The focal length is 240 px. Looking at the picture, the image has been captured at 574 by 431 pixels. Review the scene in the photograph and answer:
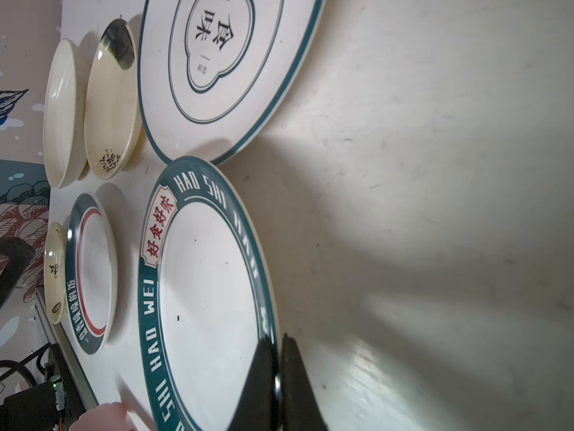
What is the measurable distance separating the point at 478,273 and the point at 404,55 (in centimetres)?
7.8

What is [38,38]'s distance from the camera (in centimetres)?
47.7

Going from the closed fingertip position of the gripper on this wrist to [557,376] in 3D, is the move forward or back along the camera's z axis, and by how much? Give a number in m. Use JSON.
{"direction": "back", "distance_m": 0.021}

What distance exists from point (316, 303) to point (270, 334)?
1.49 inches

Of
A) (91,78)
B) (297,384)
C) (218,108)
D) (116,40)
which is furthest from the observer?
(91,78)

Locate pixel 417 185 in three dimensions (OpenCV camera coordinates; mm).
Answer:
(48, -11, 92)

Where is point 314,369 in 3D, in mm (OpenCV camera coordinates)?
(13, 71, 121)

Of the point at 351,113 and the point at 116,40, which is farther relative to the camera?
the point at 116,40

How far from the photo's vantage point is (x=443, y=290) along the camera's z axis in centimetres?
8.9

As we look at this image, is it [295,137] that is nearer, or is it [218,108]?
[295,137]

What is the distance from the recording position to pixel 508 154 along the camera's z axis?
7.8cm

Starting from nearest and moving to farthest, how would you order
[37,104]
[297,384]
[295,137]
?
[297,384] < [295,137] < [37,104]

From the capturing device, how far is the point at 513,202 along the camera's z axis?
78 mm

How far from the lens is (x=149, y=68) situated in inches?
7.89

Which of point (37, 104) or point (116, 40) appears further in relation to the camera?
point (37, 104)

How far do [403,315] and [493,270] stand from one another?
0.033 m

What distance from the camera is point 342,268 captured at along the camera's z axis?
0.110 metres

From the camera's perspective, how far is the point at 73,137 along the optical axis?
29.1cm

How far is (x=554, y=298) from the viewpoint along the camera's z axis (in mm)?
74

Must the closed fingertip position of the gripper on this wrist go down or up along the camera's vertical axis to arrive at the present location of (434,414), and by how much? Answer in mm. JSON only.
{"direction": "down", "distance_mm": 19}

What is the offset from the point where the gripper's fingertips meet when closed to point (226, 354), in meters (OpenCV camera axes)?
(-0.030, 0.026, 0.046)

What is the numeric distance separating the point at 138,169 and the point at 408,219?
0.251 m

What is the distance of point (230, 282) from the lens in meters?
0.137

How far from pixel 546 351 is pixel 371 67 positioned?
10.7cm

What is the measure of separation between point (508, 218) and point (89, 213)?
384mm

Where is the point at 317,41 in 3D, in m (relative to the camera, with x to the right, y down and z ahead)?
(0.015, -0.079, 0.117)

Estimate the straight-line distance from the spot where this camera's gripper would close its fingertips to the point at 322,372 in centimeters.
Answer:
3.9
